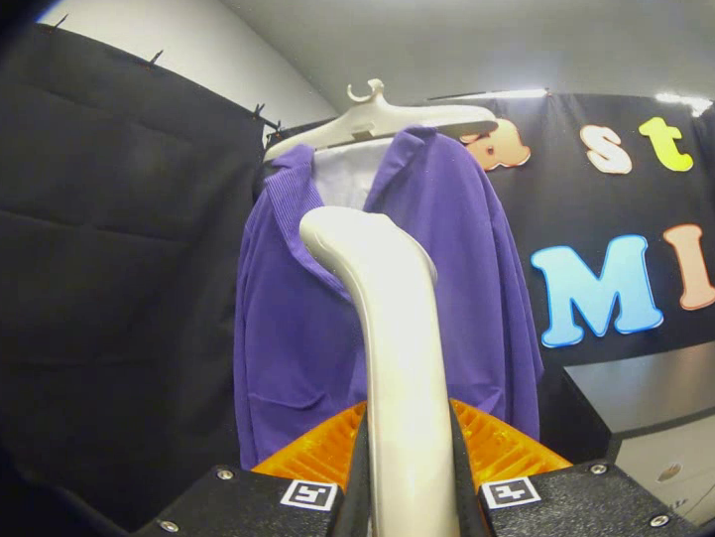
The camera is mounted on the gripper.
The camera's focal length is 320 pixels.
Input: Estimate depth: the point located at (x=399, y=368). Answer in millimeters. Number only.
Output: 117
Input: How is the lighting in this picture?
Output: Bright indoor light, with dark corners
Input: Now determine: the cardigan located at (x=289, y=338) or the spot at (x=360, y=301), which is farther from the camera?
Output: cardigan located at (x=289, y=338)
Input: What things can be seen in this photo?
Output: A purple garment on a white hanger, a long white curved object held by a gripper with orange fingers, black cloth, colorful letters on the wall, and part of a piece of furniture.
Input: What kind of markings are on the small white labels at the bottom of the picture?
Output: Black-and-white square marker patterns
